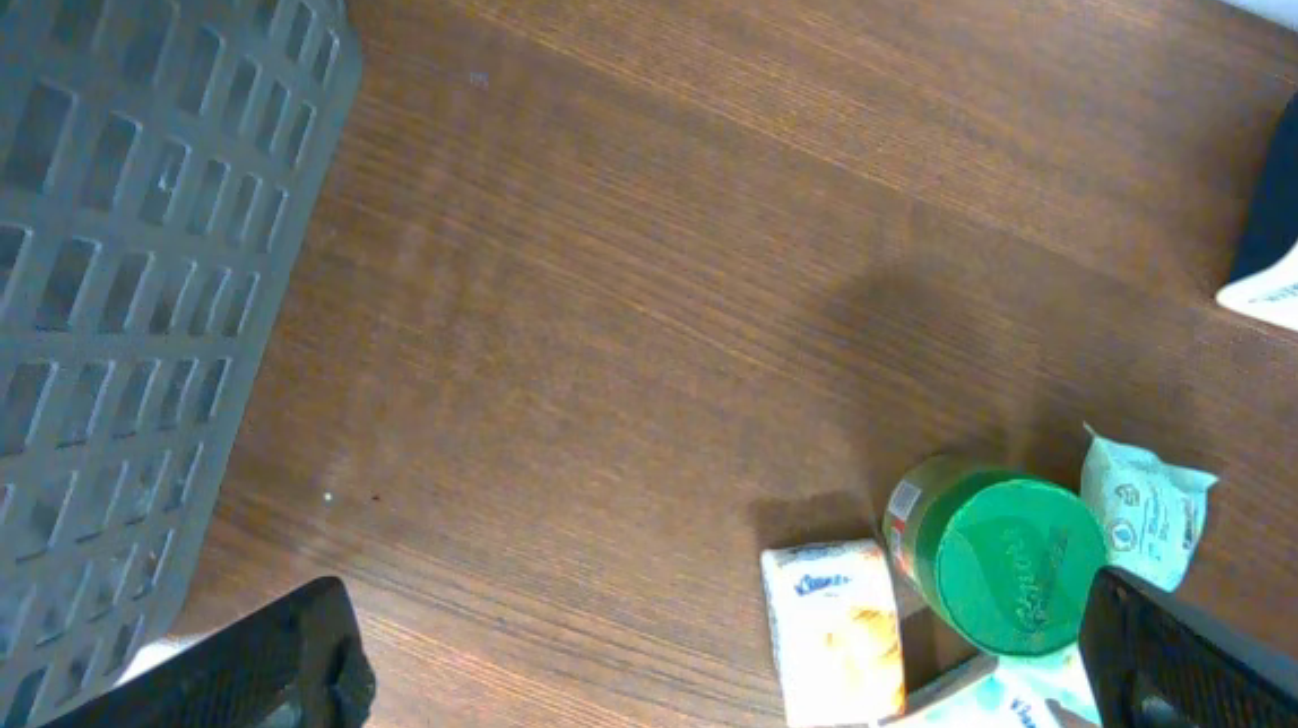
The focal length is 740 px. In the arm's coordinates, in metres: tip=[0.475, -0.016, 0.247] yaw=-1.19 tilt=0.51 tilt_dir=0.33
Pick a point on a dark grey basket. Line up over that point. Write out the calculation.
Dark grey basket: pixel (184, 57)
Where the gripper would land: (709, 456)
Offset right in the image ~ -0.165 m
Offset up in the image ~ 0.133 m
Image right, in the arm's axes = (cos(yaw), sin(yaw)) = (cos(-1.19), sin(-1.19)) = (0.372, -0.928)
Image up, in the arm's axes = (-sin(yaw), cos(yaw)) = (0.928, 0.372)
Move = offset right * image right + offset up * image up = -0.165 * (0.372, -0.928) + 0.133 * (0.928, 0.372) = (0.062, 0.203) m
Target = tip + move = (0.475, -0.016) + (0.062, 0.203) = (0.537, 0.187) m
Distance to move = sqrt(0.062**2 + 0.203**2) = 0.212 m
Lined up before the move (within 0.02 m)? 0.212 >= 0.02, so no
